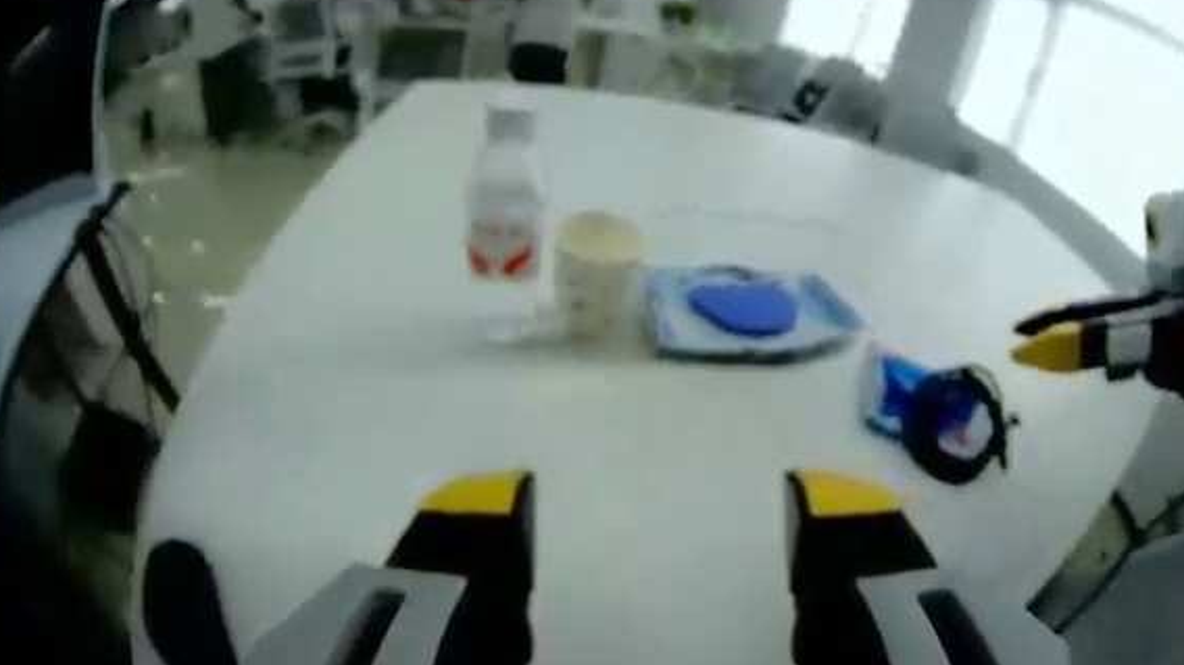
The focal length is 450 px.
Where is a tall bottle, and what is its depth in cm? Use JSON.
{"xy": [505, 188], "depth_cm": 25.3}
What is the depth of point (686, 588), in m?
0.204
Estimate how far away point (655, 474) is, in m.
0.261
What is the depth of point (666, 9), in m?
3.067
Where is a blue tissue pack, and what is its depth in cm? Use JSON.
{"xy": [713, 313], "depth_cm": 38.3}
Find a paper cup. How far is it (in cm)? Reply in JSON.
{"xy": [599, 244], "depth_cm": 31.6}
